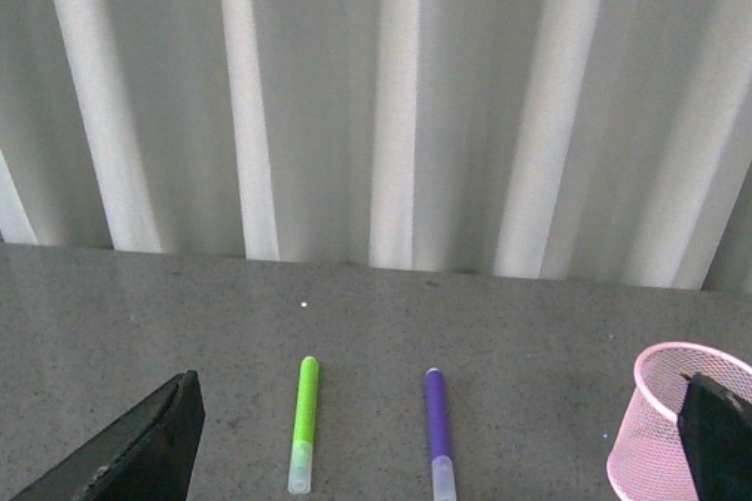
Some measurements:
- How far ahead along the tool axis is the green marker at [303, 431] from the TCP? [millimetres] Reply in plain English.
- Only counting the approach direction, the green marker at [303, 431] is forward of the fingertip plane by 253 mm.
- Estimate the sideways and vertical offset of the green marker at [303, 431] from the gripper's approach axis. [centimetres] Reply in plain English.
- The sideways and vertical offset from the gripper's axis to the green marker at [303, 431] is 6.8 cm left and 26.0 cm down.
